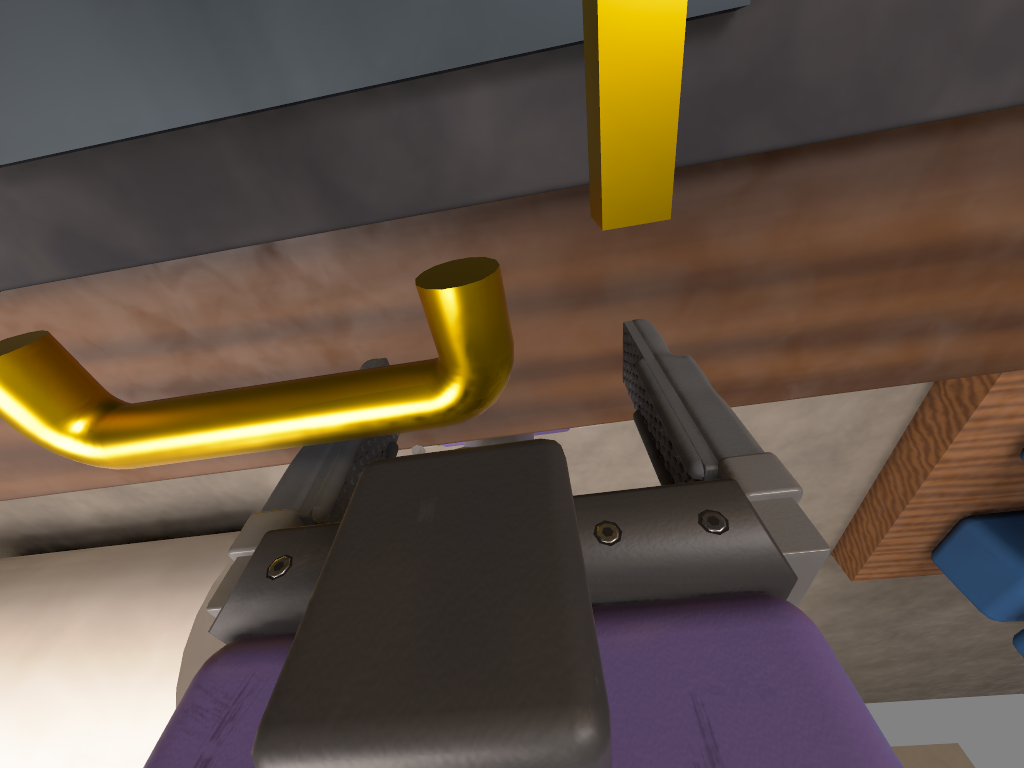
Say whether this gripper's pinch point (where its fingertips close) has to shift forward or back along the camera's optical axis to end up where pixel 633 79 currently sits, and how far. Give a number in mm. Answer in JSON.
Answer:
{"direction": "back", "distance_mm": 102}

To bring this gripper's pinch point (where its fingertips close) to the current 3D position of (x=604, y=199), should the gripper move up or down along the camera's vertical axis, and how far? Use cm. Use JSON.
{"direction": "up", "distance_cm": 2.5}

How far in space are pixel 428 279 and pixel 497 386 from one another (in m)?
0.03

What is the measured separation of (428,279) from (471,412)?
32mm

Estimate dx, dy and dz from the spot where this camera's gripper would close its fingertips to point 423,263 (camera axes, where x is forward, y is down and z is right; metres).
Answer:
(0.055, -0.061, -0.048)

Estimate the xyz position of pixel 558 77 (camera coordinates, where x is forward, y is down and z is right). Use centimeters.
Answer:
(15.2, -12.4, 1.9)

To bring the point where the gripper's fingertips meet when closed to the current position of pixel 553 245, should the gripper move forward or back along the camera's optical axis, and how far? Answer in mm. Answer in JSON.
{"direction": "forward", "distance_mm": 50}

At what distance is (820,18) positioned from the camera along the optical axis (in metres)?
0.14

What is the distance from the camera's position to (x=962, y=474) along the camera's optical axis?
1418 mm

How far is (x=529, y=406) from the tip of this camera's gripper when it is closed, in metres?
0.12

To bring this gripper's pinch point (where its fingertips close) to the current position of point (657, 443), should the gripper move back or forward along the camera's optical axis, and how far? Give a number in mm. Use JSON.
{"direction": "back", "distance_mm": 39}

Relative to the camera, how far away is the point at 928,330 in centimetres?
24.2

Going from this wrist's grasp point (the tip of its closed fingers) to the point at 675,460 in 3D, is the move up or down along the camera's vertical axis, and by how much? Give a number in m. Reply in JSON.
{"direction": "down", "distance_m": 0.028}

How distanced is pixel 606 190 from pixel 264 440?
95mm

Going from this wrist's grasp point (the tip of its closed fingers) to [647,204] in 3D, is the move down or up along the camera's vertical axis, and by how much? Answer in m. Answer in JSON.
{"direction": "up", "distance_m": 0.025}

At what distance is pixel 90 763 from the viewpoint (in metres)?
1.16

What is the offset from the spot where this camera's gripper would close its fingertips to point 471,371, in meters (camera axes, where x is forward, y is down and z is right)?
(-0.076, 0.004, -0.007)

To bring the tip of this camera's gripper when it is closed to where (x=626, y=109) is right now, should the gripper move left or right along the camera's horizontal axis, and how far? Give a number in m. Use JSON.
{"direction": "right", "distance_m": 0.020}

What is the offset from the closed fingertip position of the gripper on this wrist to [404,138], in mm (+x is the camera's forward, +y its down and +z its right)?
(5, -100, -45)

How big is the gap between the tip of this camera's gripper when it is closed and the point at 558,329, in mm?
91
